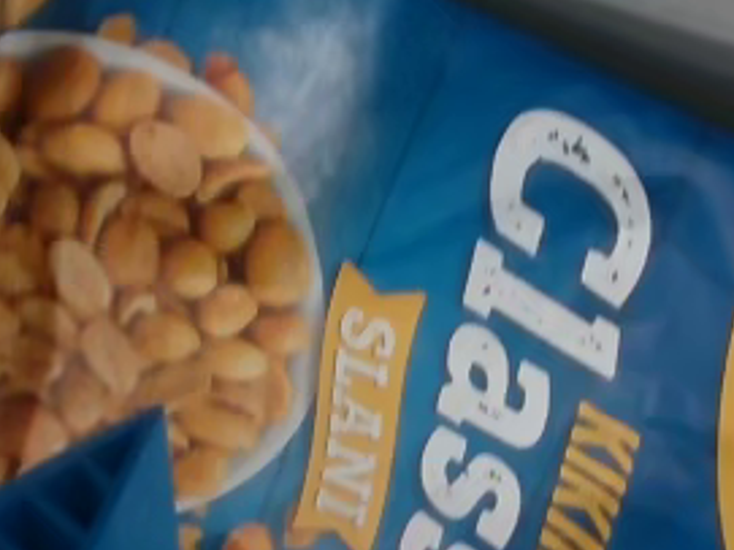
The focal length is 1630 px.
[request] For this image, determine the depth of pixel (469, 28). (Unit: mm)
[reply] 270 mm.
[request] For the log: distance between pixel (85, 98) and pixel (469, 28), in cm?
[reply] 6.4 cm.
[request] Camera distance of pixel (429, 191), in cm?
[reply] 27.3 cm.
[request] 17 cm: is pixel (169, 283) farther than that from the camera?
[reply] Yes.
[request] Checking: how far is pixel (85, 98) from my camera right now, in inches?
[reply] 10.9 in.
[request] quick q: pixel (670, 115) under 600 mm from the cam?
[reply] Yes.
